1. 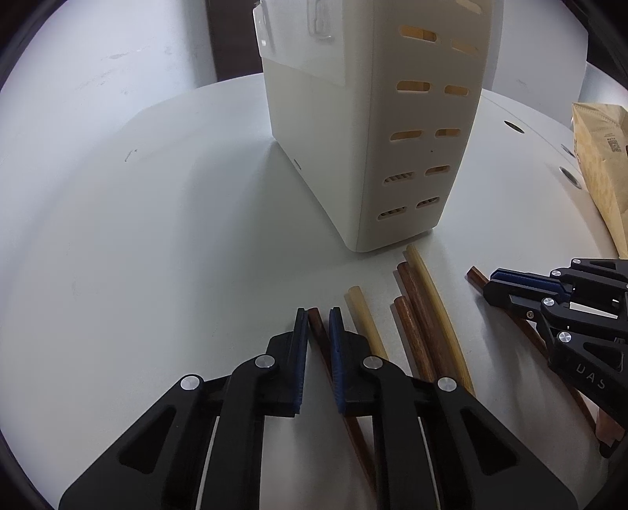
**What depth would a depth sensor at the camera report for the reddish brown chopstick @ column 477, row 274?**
13.9 cm.

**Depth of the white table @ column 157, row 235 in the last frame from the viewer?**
17.5 cm.

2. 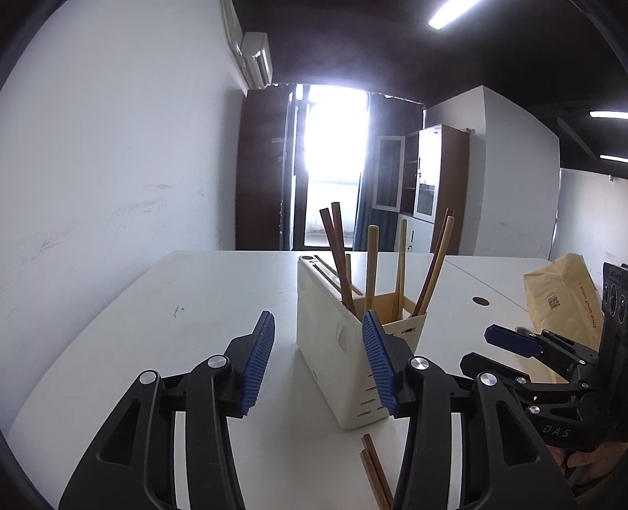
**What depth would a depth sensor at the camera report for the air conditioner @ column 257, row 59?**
143.0 cm.

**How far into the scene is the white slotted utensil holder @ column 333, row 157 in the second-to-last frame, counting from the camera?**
12.2 cm.

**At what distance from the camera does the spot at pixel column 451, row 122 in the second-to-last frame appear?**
8.9 cm.

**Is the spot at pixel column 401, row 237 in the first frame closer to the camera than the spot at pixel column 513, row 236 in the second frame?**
Yes.

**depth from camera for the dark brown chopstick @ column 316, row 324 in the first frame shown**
12.8 cm.

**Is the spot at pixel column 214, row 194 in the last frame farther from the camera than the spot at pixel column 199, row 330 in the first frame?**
Yes.

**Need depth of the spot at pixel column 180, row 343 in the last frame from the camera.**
36.0 cm.

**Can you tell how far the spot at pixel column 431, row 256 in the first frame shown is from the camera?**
15.4 cm.

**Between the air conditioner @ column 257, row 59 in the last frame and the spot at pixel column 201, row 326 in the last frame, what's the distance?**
205.7 cm.

